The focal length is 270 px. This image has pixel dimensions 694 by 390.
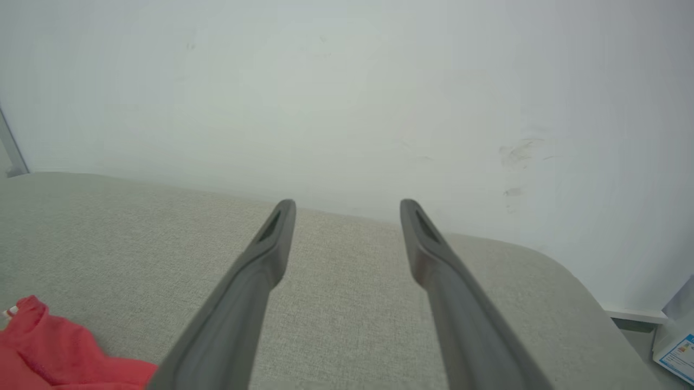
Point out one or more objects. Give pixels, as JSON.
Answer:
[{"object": "garment", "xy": [49, 346]}]

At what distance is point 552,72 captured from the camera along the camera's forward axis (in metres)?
0.479

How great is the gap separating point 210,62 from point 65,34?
406 mm

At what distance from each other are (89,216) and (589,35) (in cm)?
88.3

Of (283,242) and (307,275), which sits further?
(307,275)

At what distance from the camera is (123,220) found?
1.276ft

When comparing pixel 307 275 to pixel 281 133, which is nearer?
pixel 307 275

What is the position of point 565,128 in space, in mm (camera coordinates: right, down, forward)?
(440, -128, 515)

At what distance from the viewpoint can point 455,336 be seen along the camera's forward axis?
0.209 ft

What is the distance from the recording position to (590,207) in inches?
22.56

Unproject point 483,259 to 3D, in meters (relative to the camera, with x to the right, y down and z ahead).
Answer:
(0.207, 0.100, 0.393)

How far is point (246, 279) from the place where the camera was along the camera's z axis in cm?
7.2

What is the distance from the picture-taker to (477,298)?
6.7 centimetres

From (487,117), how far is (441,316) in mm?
561

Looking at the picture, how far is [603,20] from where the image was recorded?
1.412 feet

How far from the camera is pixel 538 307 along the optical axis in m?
0.316

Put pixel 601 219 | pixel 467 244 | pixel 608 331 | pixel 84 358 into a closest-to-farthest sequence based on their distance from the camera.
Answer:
pixel 84 358 < pixel 608 331 < pixel 467 244 < pixel 601 219

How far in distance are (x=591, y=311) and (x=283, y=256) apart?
1.435 feet
